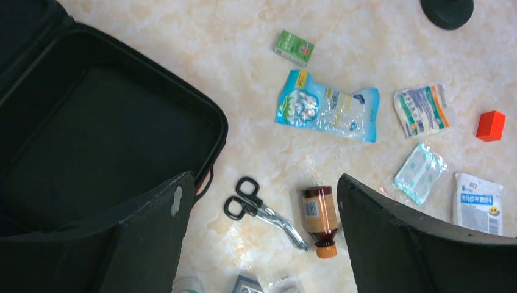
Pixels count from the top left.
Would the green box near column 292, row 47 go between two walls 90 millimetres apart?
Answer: yes
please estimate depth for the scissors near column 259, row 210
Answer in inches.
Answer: about 15.3 inches
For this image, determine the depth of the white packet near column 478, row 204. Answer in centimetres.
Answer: about 45.1 centimetres
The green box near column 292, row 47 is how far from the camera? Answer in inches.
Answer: about 16.5 inches
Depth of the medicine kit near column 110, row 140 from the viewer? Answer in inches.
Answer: about 14.2 inches
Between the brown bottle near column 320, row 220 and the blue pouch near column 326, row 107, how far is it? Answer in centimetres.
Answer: about 17.1 centimetres
